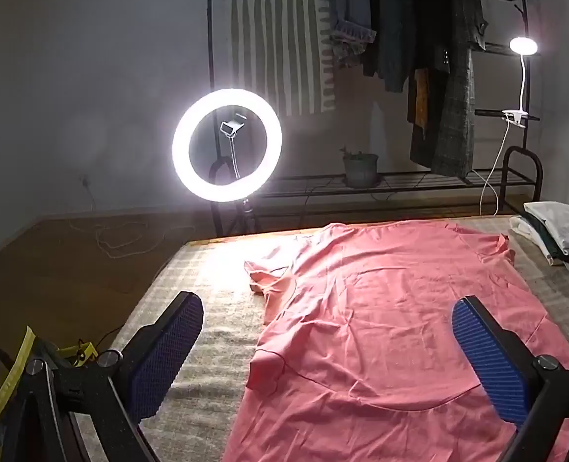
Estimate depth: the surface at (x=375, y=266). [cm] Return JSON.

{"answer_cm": 49.4}

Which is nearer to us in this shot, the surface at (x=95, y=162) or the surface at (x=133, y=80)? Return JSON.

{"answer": "surface at (x=133, y=80)"}

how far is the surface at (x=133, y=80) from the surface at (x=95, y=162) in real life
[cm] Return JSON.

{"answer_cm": 51.5}

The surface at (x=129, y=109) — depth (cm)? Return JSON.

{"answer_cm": 131.5}

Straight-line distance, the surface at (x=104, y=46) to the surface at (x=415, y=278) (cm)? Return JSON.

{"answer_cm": 171.6}

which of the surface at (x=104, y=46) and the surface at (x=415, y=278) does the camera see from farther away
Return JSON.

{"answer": "surface at (x=104, y=46)"}

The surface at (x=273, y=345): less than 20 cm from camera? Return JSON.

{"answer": false}

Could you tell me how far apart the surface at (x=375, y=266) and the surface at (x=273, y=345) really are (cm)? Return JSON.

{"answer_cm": 23.3}

